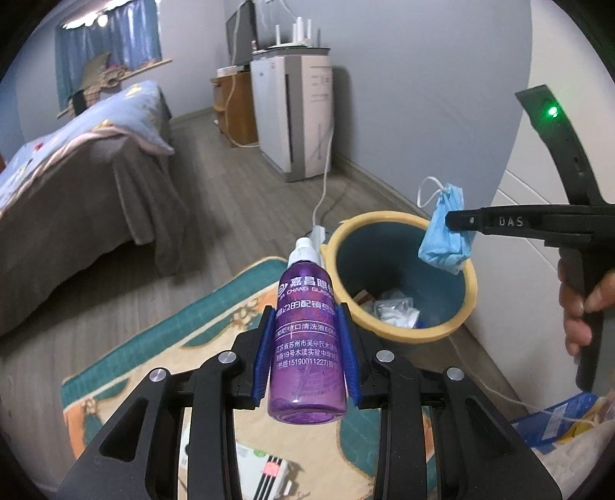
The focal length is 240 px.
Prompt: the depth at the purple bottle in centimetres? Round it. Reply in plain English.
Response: Along the camera's viewing axis, the purple bottle is 9 cm out.

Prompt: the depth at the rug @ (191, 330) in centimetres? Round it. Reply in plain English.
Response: Along the camera's viewing axis, the rug is 30 cm out.

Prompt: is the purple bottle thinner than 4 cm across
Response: Yes

